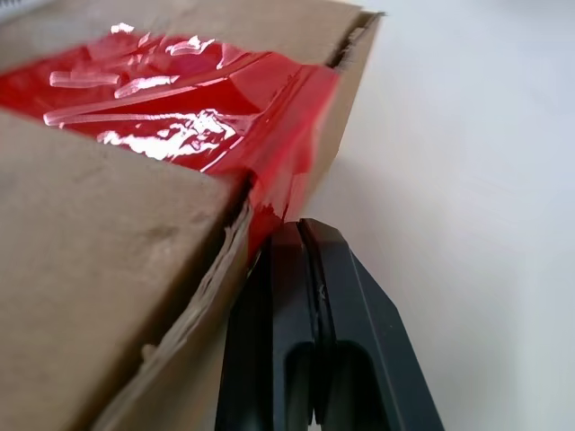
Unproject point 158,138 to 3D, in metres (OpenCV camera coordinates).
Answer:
(-0.026, -0.016, 0.074)

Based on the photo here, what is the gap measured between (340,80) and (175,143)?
0.168 ft

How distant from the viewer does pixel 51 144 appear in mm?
73

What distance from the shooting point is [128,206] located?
64 millimetres

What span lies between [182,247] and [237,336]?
0.017 meters

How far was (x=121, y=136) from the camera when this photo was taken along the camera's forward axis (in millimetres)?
74

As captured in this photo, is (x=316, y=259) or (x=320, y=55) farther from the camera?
(x=320, y=55)

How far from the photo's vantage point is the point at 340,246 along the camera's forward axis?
7.2cm

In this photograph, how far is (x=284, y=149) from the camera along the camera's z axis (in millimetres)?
75

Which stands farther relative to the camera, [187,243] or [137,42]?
[137,42]

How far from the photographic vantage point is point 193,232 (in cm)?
6.1

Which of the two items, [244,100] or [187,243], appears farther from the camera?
[244,100]

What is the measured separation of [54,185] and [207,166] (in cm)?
3.0

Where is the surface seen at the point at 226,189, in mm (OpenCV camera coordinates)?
(-10, -5, 66)

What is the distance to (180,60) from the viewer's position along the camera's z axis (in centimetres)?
10.0

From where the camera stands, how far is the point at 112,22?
0.365 ft

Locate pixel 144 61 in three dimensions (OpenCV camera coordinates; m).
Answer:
(-0.040, -0.044, 0.101)

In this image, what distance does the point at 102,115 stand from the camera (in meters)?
0.079

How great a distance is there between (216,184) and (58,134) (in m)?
0.038

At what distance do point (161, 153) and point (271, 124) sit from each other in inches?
0.98

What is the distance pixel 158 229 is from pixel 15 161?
3.6 centimetres
